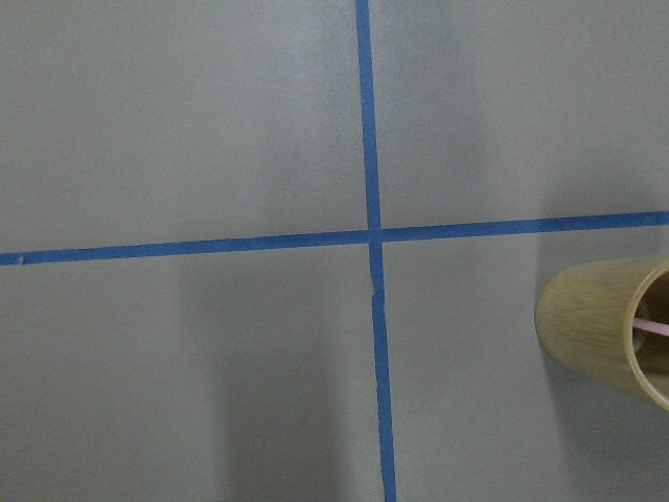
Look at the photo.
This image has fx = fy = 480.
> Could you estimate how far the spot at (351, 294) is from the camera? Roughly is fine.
About 37 centimetres.
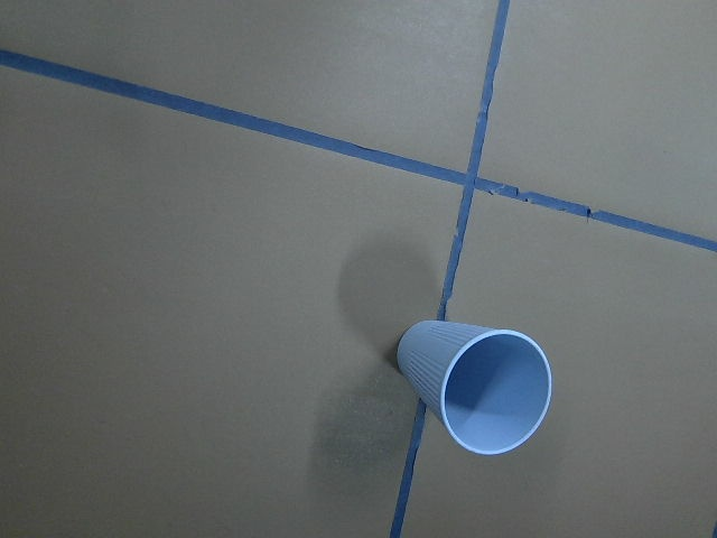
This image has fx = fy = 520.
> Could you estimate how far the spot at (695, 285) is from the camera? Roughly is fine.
About 53 centimetres.
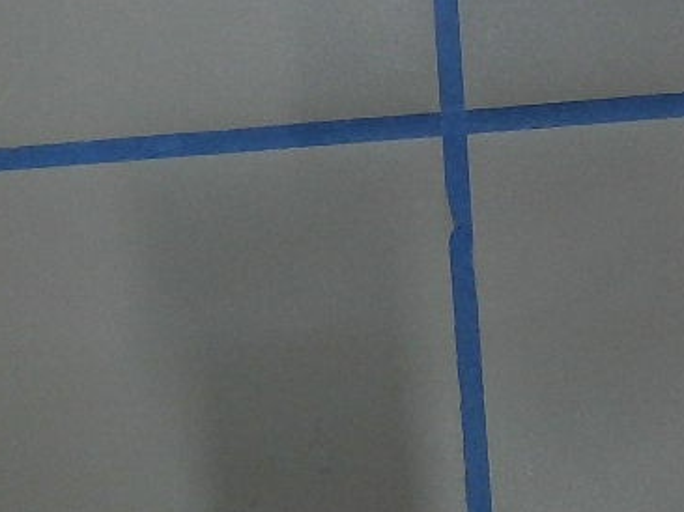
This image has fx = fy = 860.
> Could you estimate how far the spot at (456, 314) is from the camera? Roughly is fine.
About 35 centimetres.
